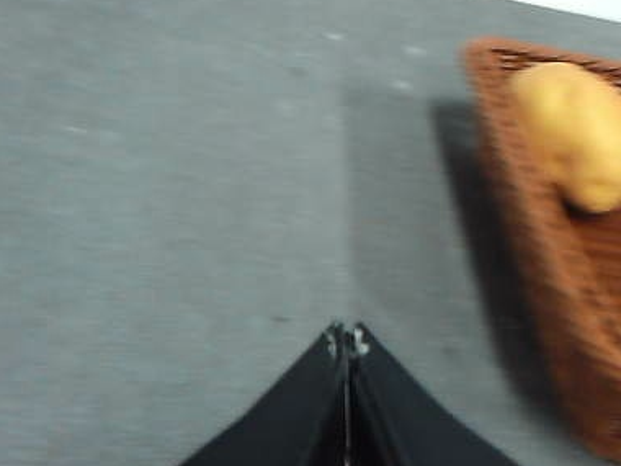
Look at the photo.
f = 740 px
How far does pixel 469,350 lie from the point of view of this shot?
31.0 centimeters
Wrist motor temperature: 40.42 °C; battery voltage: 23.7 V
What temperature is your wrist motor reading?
My wrist motor is reading 40.42 °C.
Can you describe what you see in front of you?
I see a mostly bare grey surface with the dark tips of my gripper at the bottom of the view. On the right, partly cut off by the edge, is a brown woven container with a rounded yellow object inside it.
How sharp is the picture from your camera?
Rather blurry
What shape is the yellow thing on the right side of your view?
Rounded and lumpy
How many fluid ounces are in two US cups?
Two US cups contain 16 US fluid ounces.
